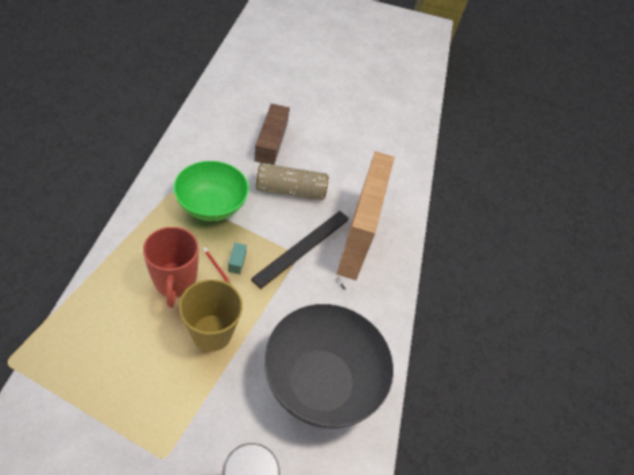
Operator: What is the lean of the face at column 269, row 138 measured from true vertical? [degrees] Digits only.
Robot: 90
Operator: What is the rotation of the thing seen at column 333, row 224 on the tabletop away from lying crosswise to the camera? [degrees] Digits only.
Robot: 48
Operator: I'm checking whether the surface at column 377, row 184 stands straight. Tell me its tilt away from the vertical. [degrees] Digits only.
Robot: 90
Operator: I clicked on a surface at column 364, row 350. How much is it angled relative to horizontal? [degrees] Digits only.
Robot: 54
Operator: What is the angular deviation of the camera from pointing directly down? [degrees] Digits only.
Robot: 39
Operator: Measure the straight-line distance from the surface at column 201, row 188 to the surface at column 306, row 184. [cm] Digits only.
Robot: 19.9
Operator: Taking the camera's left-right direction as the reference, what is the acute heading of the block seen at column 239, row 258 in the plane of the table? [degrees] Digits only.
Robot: 82
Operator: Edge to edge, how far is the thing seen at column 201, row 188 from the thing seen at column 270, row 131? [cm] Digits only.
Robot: 7.6
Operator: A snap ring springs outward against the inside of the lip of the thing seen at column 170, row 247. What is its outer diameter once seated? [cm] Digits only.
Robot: 7.7
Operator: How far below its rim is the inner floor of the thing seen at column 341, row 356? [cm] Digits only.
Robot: 7.1
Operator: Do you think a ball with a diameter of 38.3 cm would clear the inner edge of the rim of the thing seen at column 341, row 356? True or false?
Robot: False
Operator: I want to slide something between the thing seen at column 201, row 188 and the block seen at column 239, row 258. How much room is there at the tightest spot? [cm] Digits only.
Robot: 5.0
